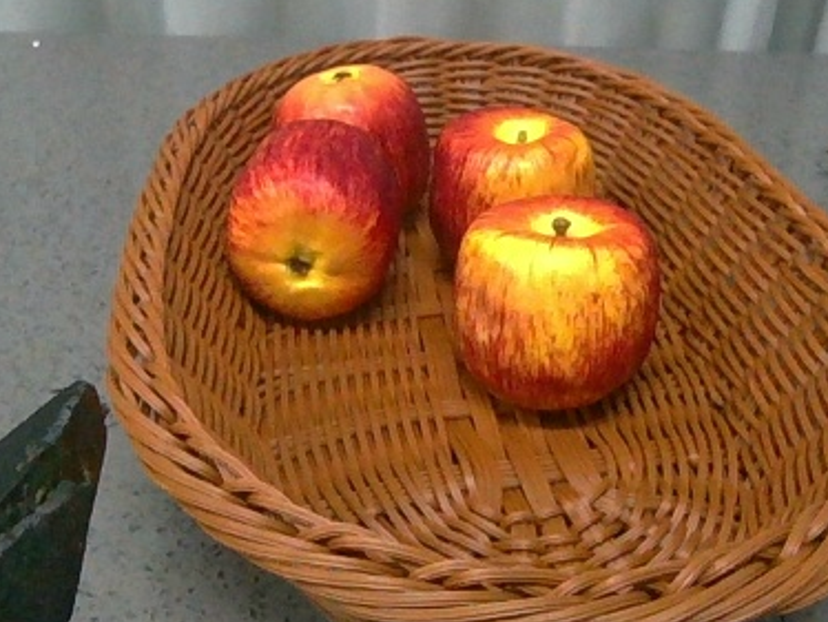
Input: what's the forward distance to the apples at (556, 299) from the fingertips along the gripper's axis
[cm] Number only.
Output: 13.5
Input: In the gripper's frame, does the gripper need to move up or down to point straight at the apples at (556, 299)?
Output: down
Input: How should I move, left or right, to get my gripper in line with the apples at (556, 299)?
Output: right
